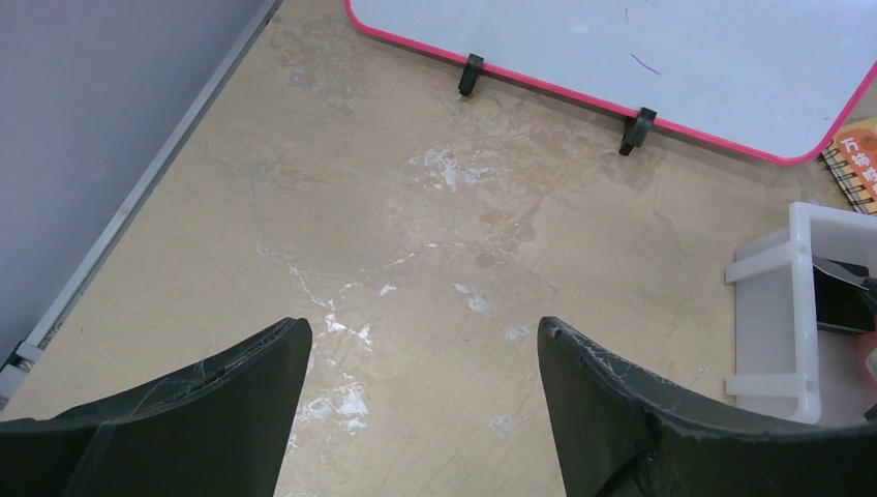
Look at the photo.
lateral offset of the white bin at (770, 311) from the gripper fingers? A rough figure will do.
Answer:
0.24 meters to the right, roughly.
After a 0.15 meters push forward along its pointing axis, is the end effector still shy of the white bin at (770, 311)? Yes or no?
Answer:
No.
